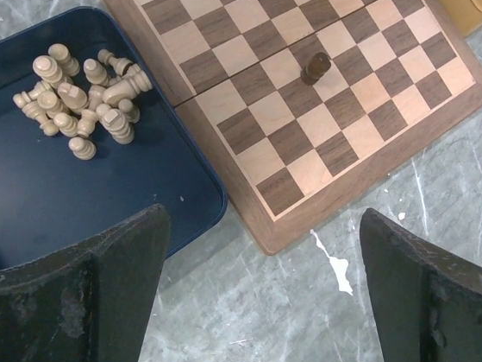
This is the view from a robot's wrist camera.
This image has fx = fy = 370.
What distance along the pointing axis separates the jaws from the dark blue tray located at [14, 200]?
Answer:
7.9 centimetres
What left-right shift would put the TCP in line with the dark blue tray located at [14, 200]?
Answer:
19.9 centimetres to the left
